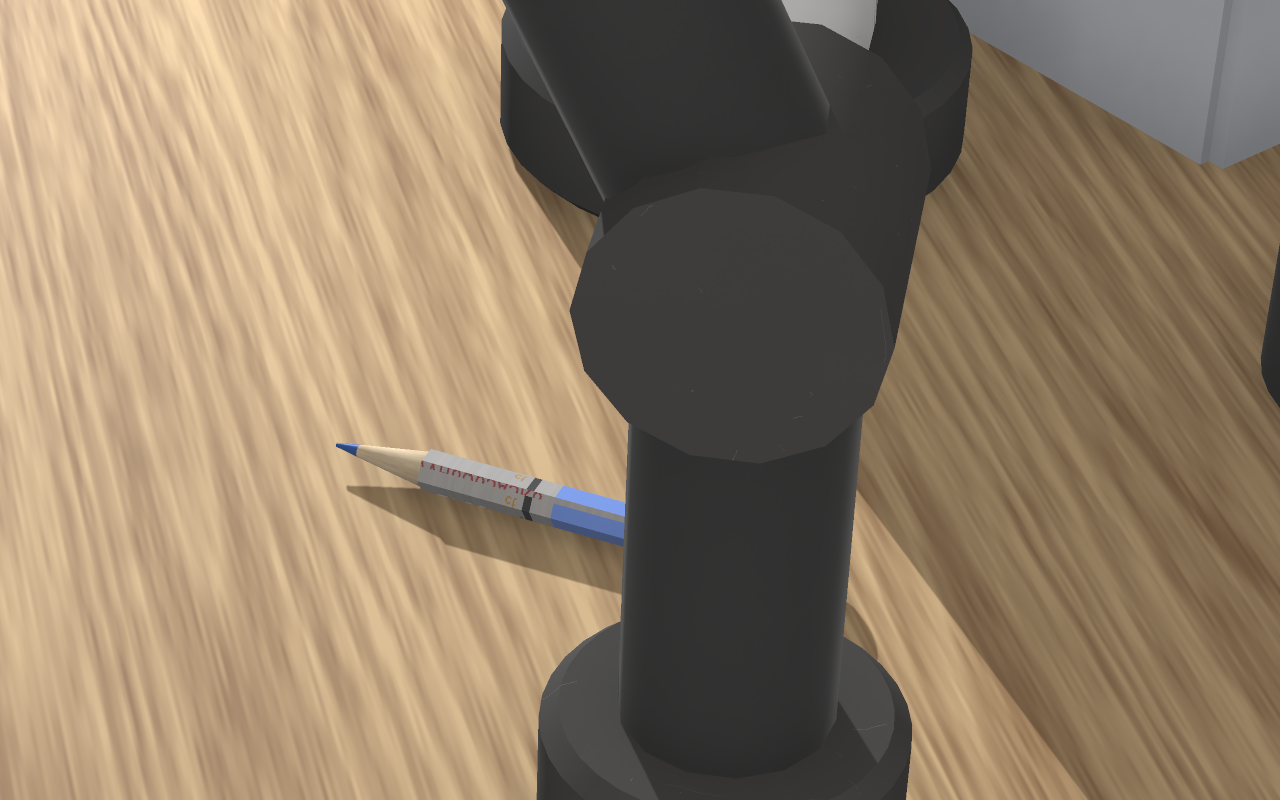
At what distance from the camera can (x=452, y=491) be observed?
32.81 inches

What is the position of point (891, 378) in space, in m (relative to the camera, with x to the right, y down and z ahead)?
(0.065, -0.006, 0.888)

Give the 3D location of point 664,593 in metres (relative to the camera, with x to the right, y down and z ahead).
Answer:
(0.005, 0.038, 0.686)

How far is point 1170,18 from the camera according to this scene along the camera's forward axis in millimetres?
971

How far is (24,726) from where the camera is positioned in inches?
30.11

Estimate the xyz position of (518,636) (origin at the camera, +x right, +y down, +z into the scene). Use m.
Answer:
(-0.028, 0.054, 0.797)

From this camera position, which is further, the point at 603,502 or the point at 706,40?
the point at 603,502

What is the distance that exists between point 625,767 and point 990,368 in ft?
0.735

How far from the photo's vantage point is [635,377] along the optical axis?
25.27 inches

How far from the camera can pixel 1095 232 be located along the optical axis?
95.0 centimetres

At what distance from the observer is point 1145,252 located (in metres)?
0.942

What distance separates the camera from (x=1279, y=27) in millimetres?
965

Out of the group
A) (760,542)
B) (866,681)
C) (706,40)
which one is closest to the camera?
(706,40)

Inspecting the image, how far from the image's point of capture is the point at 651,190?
0.624 metres

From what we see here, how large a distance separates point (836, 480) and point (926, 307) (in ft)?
0.816

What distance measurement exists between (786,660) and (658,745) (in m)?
0.036

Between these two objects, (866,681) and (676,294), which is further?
(866,681)

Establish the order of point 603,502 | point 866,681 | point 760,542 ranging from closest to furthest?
point 760,542
point 866,681
point 603,502

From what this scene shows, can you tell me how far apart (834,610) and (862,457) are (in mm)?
167

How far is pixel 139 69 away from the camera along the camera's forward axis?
100.5 centimetres

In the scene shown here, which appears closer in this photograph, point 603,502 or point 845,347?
point 845,347

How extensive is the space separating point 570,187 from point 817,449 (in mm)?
292

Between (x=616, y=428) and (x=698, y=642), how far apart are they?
0.603 ft
